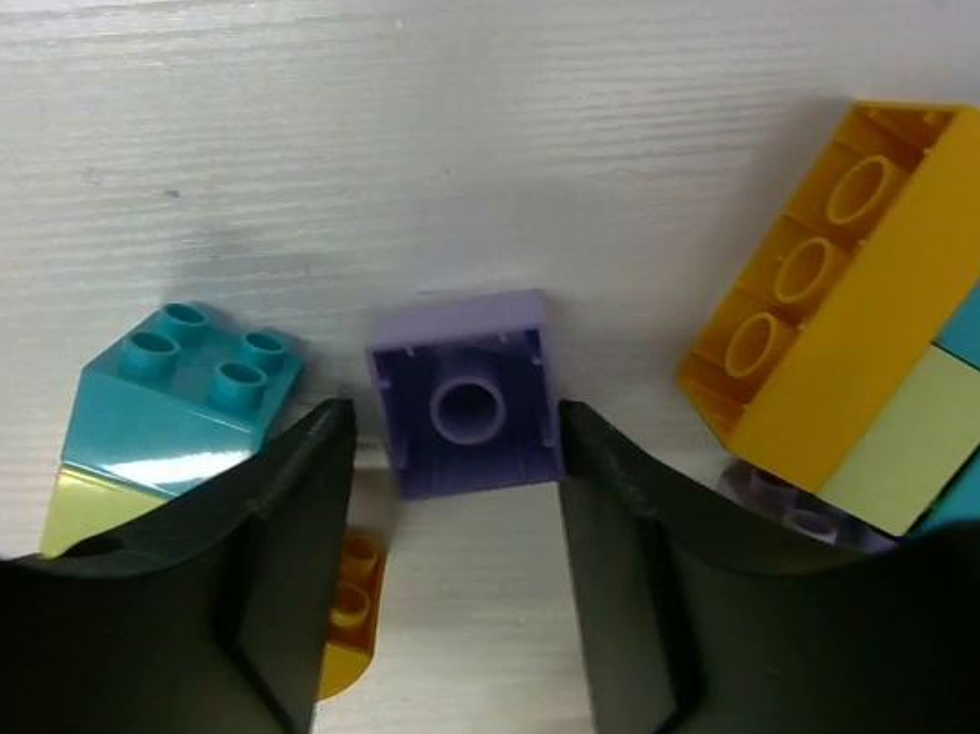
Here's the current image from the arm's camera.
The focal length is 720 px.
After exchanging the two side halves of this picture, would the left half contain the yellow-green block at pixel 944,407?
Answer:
yes
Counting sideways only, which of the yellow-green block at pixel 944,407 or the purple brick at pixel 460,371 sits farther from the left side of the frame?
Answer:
the yellow-green block
